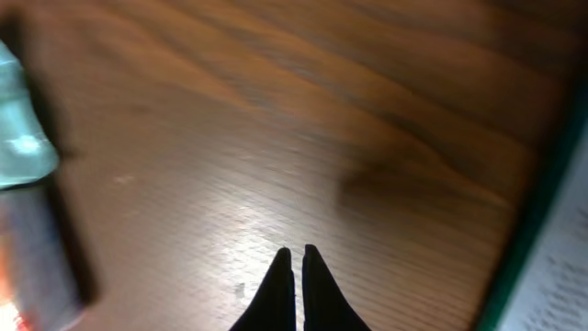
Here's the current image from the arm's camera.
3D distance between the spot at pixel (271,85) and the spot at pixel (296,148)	2.8 cm
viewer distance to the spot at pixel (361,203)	12.4 cm
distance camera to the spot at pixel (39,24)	14.5 cm
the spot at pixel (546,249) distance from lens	11.2 cm
